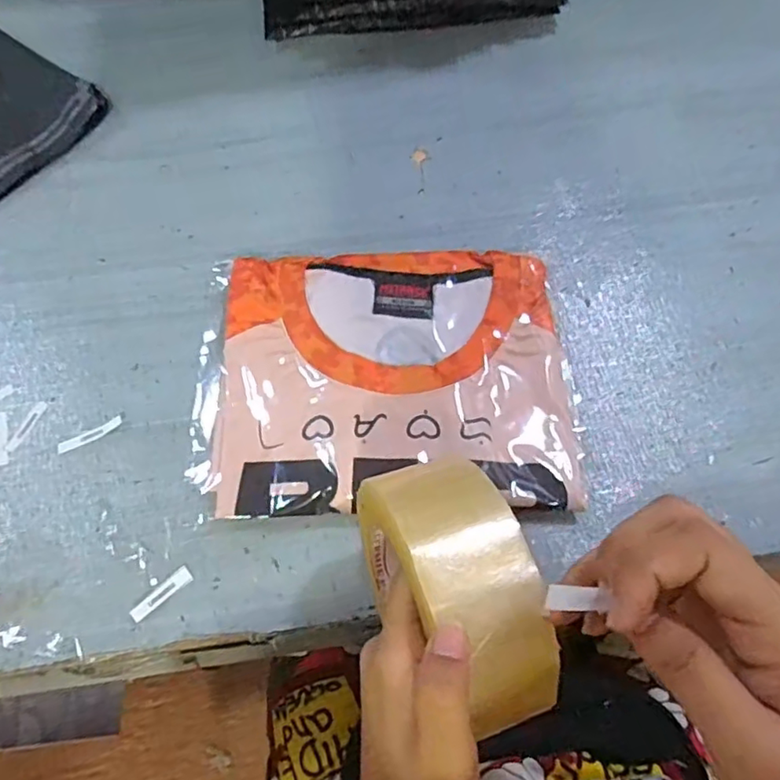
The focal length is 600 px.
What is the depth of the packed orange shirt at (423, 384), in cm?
40.0
